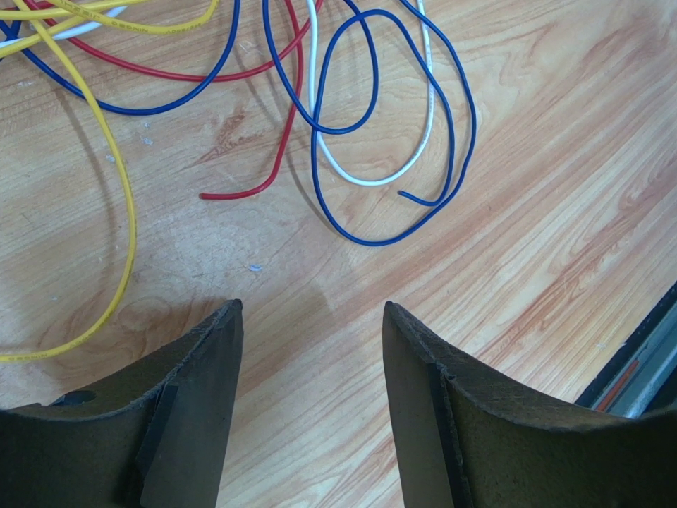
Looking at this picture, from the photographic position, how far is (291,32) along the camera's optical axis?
6.40 inches

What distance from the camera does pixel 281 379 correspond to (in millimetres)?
162

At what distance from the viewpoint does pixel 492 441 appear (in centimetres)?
5.9

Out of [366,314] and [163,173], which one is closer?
[163,173]

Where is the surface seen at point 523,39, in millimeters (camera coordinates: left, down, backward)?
(-91, -106, -230)

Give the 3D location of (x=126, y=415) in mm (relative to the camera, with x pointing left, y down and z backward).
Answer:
(28, 21, -59)

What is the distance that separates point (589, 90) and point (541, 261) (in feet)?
0.337

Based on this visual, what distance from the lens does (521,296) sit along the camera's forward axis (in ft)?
0.762

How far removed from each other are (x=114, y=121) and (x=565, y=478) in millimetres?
138

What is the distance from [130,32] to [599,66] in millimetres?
250

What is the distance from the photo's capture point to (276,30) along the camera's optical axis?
0.523 ft

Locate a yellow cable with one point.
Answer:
(128, 191)

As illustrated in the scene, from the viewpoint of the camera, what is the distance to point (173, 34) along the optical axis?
5.53 inches

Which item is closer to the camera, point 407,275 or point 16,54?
point 16,54

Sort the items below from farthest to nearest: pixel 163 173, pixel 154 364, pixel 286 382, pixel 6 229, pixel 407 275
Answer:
pixel 407 275
pixel 286 382
pixel 163 173
pixel 6 229
pixel 154 364

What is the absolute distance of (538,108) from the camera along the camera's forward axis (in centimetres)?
23.7

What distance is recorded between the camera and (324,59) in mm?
153

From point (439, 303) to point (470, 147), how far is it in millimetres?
71
